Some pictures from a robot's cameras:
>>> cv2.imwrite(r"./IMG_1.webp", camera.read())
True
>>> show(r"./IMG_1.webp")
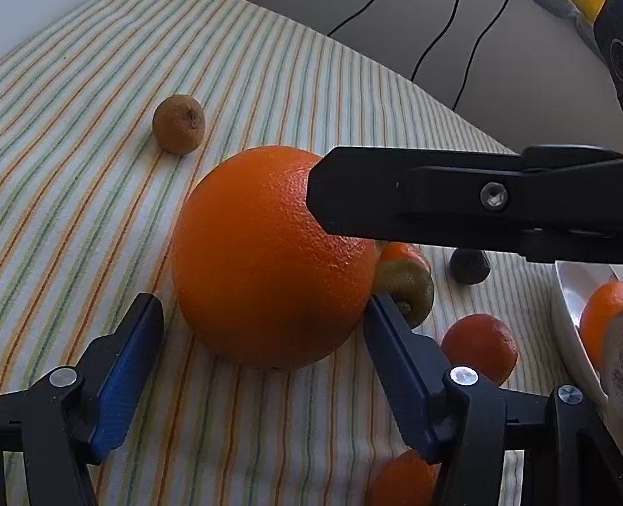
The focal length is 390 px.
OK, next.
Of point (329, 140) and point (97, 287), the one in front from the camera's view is point (97, 287).
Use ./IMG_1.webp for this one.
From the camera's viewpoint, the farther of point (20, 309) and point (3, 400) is point (20, 309).
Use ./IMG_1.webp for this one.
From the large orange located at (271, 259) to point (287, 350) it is three centimetres.
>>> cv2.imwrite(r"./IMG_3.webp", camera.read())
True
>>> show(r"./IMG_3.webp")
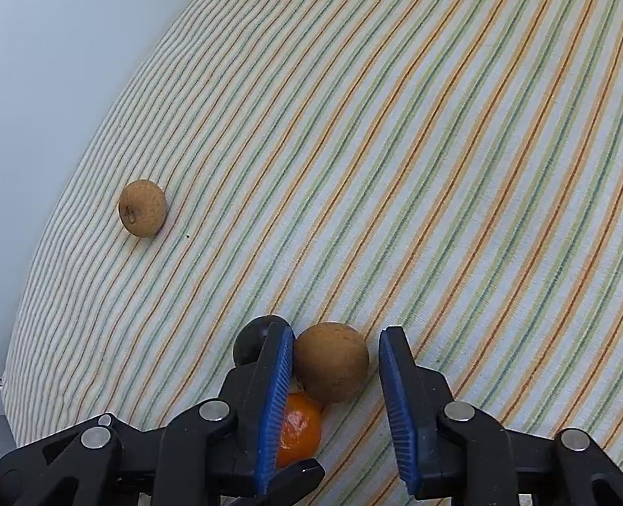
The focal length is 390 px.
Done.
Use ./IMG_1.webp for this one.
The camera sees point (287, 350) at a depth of eleven centimetres.
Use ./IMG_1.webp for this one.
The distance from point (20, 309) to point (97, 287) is three centimetres.
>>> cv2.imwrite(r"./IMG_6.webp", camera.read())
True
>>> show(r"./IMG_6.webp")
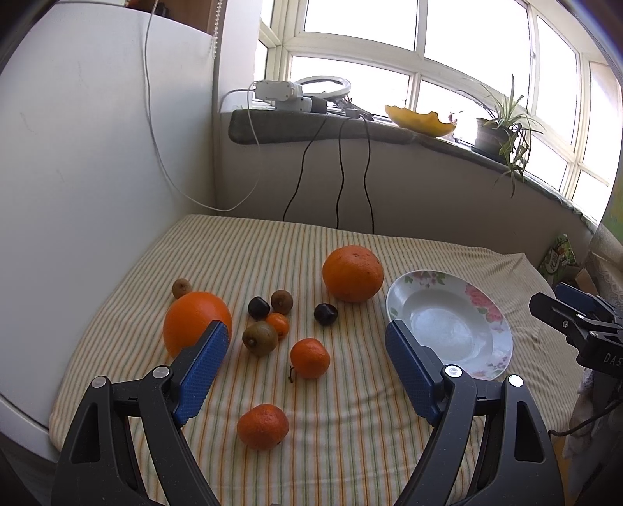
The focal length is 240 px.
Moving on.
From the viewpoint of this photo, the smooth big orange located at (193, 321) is eighteen centimetres away.
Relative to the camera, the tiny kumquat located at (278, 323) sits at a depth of twenty-three centimetres.
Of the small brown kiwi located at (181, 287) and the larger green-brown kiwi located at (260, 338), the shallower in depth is the larger green-brown kiwi.
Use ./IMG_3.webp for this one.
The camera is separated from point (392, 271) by thirteen centimetres.
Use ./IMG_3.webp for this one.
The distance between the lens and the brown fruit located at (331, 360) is twelve centimetres.
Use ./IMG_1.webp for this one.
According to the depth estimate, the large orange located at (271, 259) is ten centimetres from the camera.
